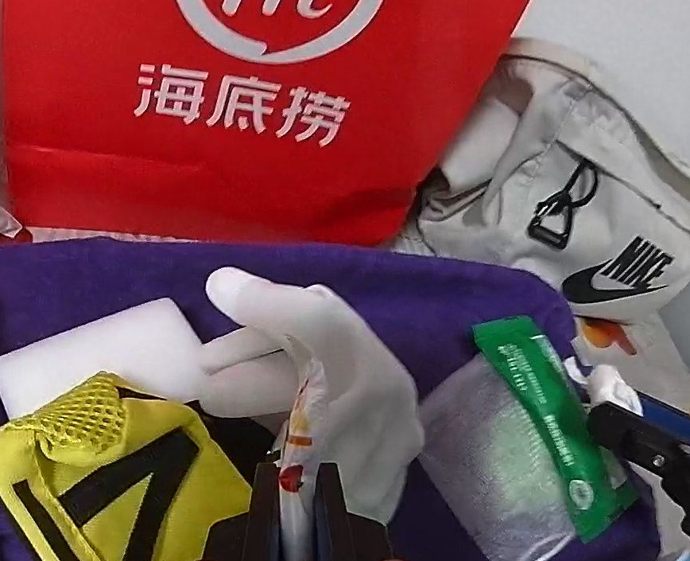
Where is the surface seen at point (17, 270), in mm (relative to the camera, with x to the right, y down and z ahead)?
(-134, -8, 169)

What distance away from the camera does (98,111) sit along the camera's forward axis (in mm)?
192

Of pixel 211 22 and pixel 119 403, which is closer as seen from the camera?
pixel 119 403

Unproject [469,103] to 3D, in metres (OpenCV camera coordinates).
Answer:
(0.065, -0.092, 0.237)

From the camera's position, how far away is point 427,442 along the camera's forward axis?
22.3 centimetres

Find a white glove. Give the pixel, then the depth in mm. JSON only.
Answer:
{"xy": [341, 358], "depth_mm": 168}

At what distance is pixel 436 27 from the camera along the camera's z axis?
0.199m

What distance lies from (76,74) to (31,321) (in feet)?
0.357

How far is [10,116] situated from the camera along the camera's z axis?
181 millimetres

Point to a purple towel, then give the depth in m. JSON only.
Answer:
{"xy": [110, 295], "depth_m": 0.189}

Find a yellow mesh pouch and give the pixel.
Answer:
(110, 478)

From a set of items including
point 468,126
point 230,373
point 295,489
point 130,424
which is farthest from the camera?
point 468,126

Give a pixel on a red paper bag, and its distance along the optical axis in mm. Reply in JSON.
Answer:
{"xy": [268, 9], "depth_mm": 176}

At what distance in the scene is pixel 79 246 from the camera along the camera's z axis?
7.34 inches

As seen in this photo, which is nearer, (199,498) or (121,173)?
(199,498)

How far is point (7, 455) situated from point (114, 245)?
0.112 meters

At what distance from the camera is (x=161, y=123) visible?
0.672 ft

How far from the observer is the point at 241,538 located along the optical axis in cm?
8.1

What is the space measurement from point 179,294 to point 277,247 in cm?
5.4

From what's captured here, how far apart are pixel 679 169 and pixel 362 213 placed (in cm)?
27.2

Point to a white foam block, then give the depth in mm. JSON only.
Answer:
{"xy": [110, 358], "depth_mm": 159}

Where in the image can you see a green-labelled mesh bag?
(524,438)

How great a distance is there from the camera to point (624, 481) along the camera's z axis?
0.219 metres
